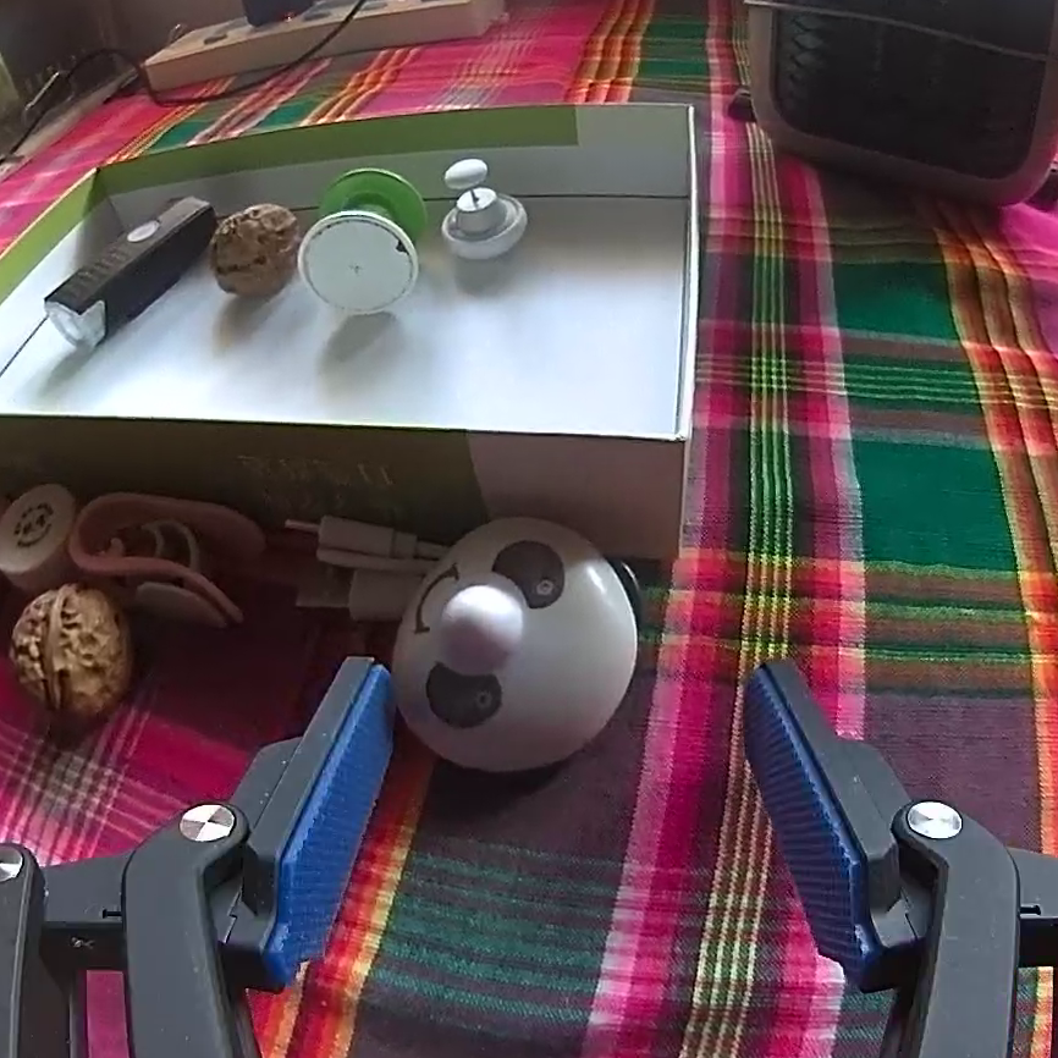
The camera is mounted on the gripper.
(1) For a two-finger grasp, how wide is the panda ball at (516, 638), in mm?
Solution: 39 mm.
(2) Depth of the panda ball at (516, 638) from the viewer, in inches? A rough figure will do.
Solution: 5 in.
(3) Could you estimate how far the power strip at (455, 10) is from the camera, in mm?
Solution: 377 mm.
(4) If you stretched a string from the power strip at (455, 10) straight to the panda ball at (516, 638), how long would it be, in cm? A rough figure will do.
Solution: 40 cm.
